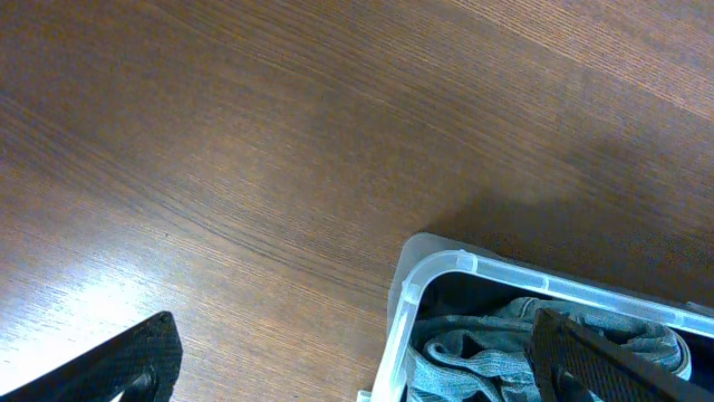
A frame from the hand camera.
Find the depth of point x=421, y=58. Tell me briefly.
Point x=421, y=58 has a depth from the camera of 31.3 centimetres.

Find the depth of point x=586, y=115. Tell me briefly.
Point x=586, y=115 has a depth from the camera of 31.9 centimetres.

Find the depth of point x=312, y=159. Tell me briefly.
Point x=312, y=159 has a depth from the camera of 32.6 centimetres.

